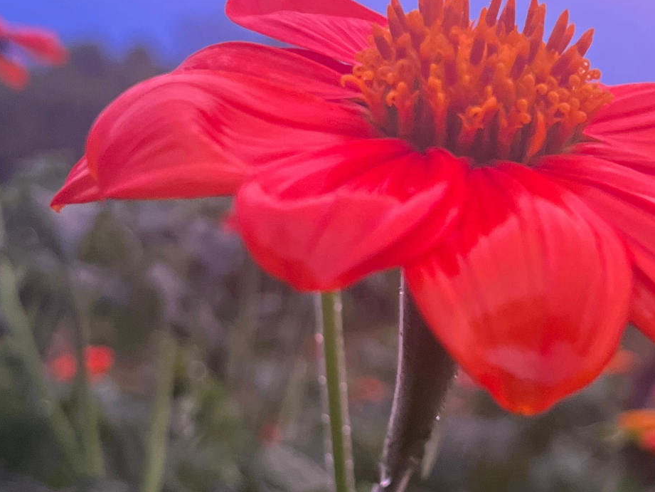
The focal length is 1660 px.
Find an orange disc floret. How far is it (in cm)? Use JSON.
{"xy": [478, 77], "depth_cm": 16.4}
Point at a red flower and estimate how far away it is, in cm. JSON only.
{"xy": [473, 182], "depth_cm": 15.3}
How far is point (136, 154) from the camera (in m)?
0.144
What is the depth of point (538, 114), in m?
0.163
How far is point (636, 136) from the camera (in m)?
0.171
